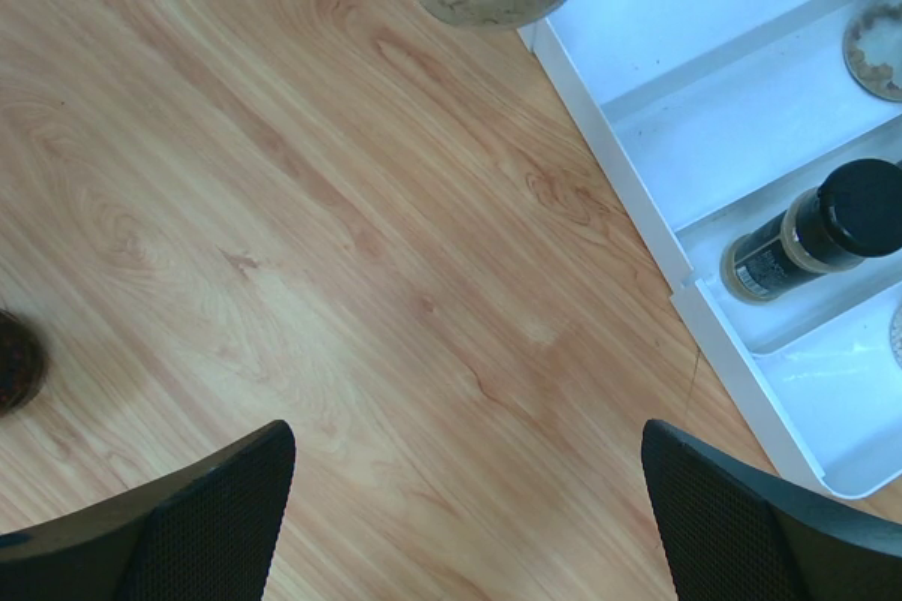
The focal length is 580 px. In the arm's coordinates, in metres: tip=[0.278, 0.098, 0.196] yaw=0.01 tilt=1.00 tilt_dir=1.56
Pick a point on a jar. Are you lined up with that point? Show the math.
Jar: pixel (863, 213)
Where the gripper would land if lowered vertically: (462, 435)
Error right in the image: about 0.160 m
Error up in the image: about 0.088 m
Image right, in the arm's axes = (cos(yaw), sin(yaw)) = (cos(0.01), sin(0.01)) = (1.000, 0.010)
Image up, in the arm's axes = (-sin(yaw), cos(yaw)) = (-0.010, 1.000)
Move = error right * image right + error up * image up = 0.160 * (1.000, 0.010) + 0.088 * (-0.010, 1.000) = (0.159, 0.090) m
New position = tip + move = (0.278, 0.098) + (0.159, 0.090) = (0.437, 0.188) m
Distance to move = sqrt(0.159^2 + 0.090^2) = 0.183 m
Lined up (within 0.02 m)? 0.183 >= 0.02, so no
